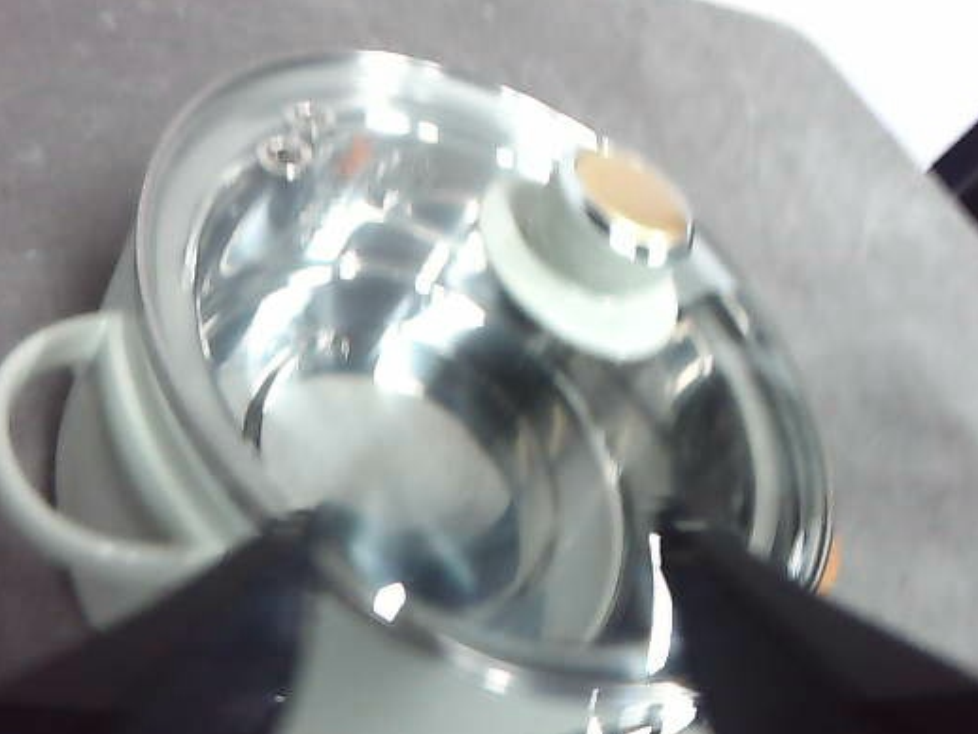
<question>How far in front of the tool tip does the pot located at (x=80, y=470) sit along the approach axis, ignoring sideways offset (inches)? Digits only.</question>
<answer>4.3</answer>
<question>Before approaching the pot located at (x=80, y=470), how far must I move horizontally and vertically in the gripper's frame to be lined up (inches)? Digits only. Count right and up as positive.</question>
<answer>-4.7, -1.9</answer>
